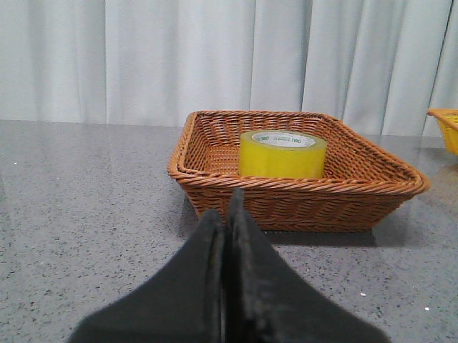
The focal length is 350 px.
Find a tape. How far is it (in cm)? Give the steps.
Pixel: (282, 153)
Edges: (239, 152), (326, 156)
Apparent span = √((326 - 239)² + (156 - 152)²) = 87 px
Real span ≈ 10.8 cm
Distance = focal length × real span / apparent span = 350 × 10.8 / 87 = 43.4 cm
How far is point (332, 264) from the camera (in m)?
0.30
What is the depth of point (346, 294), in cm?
26.5
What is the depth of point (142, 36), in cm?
73.1
